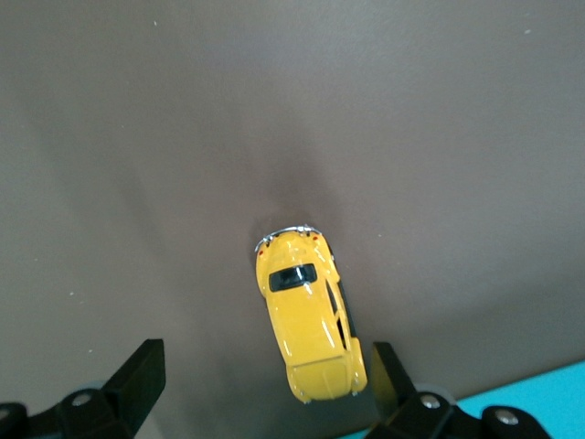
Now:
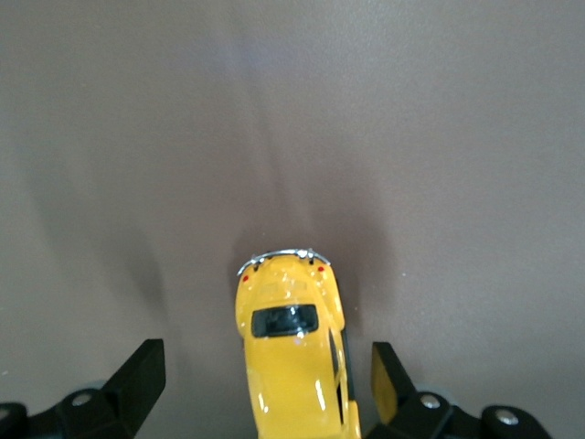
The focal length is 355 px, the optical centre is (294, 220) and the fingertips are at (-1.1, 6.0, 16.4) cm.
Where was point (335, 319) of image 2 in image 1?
[331, 274]
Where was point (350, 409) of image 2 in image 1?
[353, 343]
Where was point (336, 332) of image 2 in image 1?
[333, 283]
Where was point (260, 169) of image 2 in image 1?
[260, 171]
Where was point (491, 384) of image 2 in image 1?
[459, 313]
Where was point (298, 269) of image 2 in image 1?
[298, 240]
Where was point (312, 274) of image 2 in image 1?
[309, 243]
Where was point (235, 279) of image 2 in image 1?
[253, 255]
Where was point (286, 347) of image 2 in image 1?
[296, 296]
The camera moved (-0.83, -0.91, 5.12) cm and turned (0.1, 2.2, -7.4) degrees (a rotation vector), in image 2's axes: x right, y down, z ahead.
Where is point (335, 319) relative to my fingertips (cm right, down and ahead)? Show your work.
Match in image 1: (331, 274)
Lens distortion: small
With the camera's turn undone = (331, 274) rotated by (-0.1, -2.2, 7.4) degrees = (310, 278)
Parallax in y = 278 - 319 = -41 px
Pixels from centre = 278 - 220 = 58 px
Depth = (focal length * move down - pixels from centre * move ahead) / parallax = (355 * (-0.91) - 58 * 5.12) / (-41) = (-323.05 - 296.96) / (-41) = -620.01 / (-41) = 15.1 cm
Right of the camera = (x - centre x) * depth / focal length = (335 - 294) * 15.1 / 355 = 1.7 cm
Down from the camera = (y - centre y) * depth / focal length = (319 - 220) * 15.1 / 355 = 4.2 cm
Offset = (right, down, depth) - fingertips = (1.7, 4.2, 15.1) - (-1.1, 6.0, 16.4) = (2.8, -1.8, -1.3) cm
Between the fingers? no
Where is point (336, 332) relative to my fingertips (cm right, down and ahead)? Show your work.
Match in image 1: (333, 283)
Lens distortion: small
With the camera's turn undone = (333, 283) rotated by (-0.1, -2.2, 7.4) degrees = (311, 287)
Parallax in y = 287 - 332 = -45 px
Pixels from centre = 287 - 220 = 67 px
Depth = (focal length * move down - pixels from centre * move ahead) / parallax = (355 * (-0.91) - 67 * 5.12) / (-45) = (-323.05 - 343.04) / (-45) = -666.09 / (-45) = 14.8 cm
Right of the camera = (x - centre x) * depth / focal length = (336 - 294) * 14.8 / 355 = 1.8 cm
Down from the camera = (y - centre y) * depth / focal length = (332 - 220) * 14.8 / 355 = 4.7 cm
Offset = (right, down, depth) - fingertips = (1.8, 4.7, 14.8) - (-1.1, 6.0, 16.4) = (2.9, -1.3, -1.6) cm
Between the fingers? maybe
